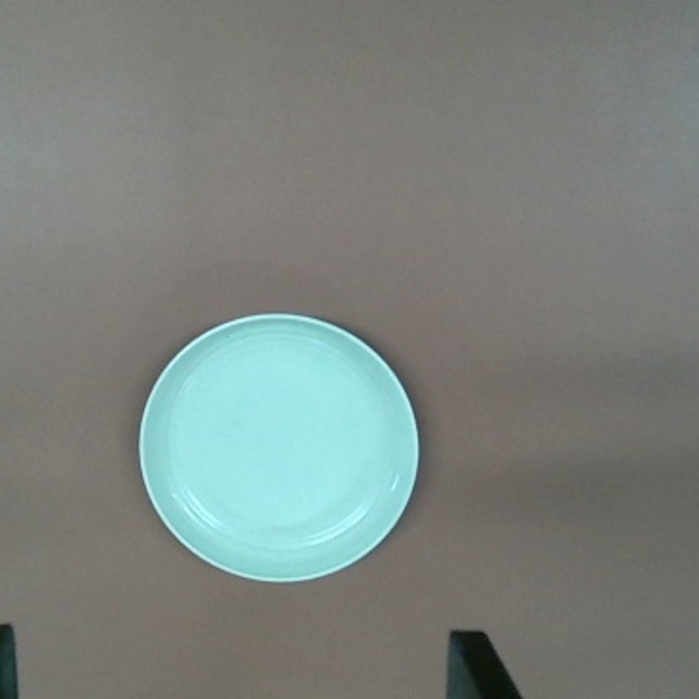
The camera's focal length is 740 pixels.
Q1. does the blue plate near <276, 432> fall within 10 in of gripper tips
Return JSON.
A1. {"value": false}

